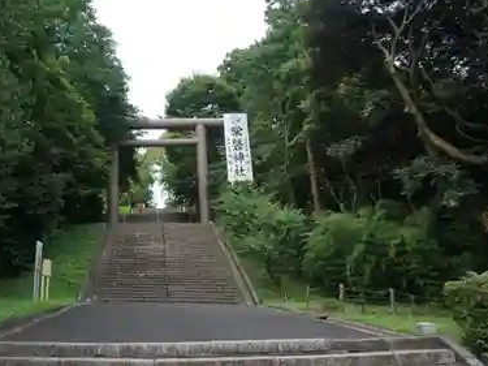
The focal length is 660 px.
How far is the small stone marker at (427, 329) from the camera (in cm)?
871.1
